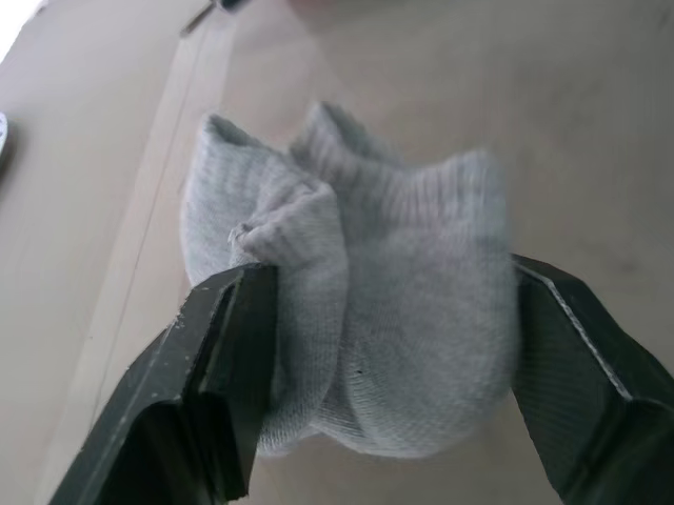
Measured from the camera, the spot at pixel (418, 388) is 0.078 m away.
Looking through the camera, the spot at pixel (209, 21) is about 0.356 m away.
From the viewpoint of this photo, the spot at pixel (221, 287) is 0.079 m away.
Of the spot at pixel (596, 264) and the spot at pixel (576, 483), the camera is closer to the spot at pixel (576, 483).
The spot at pixel (412, 425) appears at a camera distance of 0.077 m.
Going straight from the spot at pixel (576, 483) to the spot at pixel (484, 202) covers 0.052 m.
From the spot at pixel (221, 287) to the spot at pixel (209, 21) it is 0.357 m.
